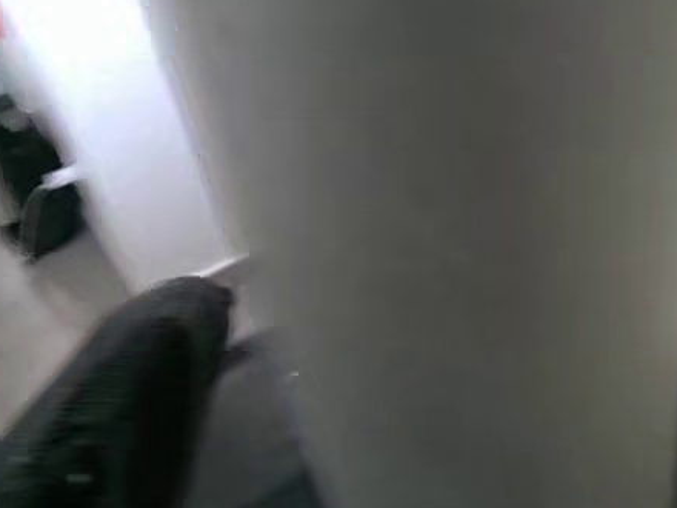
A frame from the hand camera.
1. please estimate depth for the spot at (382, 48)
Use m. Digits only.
0.04
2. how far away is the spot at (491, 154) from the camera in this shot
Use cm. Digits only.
5
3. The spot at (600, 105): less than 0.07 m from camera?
yes
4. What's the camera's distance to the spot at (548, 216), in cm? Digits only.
5
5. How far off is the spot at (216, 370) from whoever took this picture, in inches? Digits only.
3
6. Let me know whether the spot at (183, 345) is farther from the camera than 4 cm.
yes
